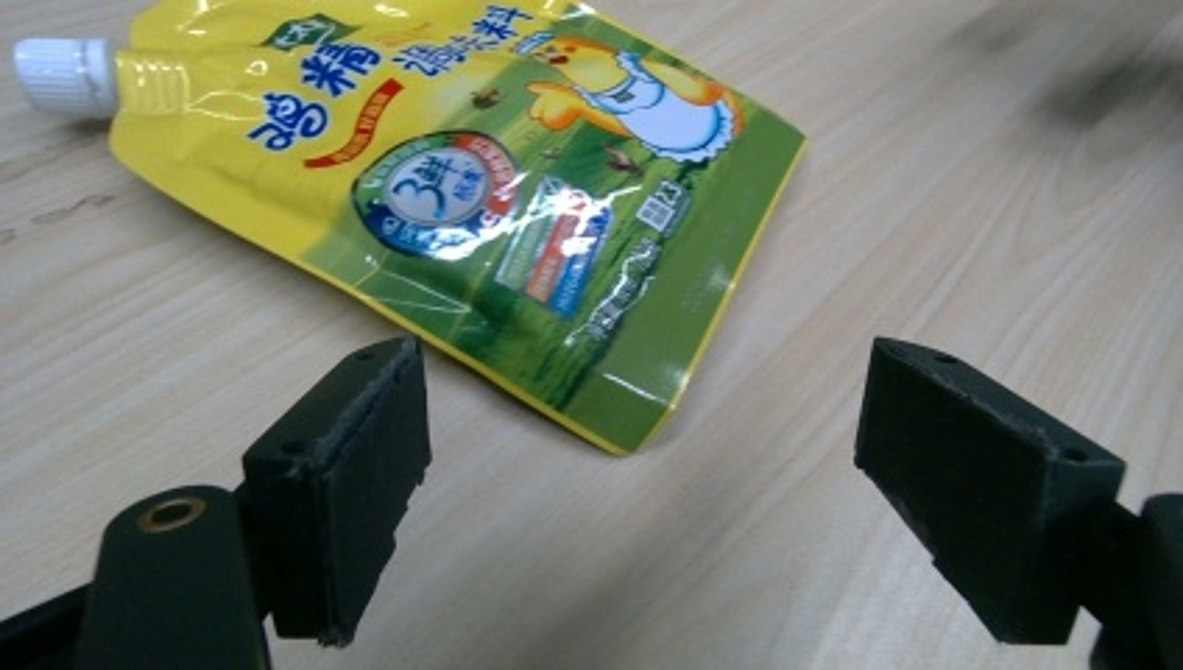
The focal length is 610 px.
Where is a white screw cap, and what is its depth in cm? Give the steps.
Position in the image: (59, 71)
Edge pixels: (65, 40), (65, 115)
Apparent size = 115 - 40 = 75 px
Physical size ~ 2.0 cm
Distance = focal length * physical size / apparent size = 610 * 2.0 / 75 = 16.3 cm
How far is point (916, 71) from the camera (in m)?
0.262
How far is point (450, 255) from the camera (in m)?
0.149
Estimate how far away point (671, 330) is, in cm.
15.2
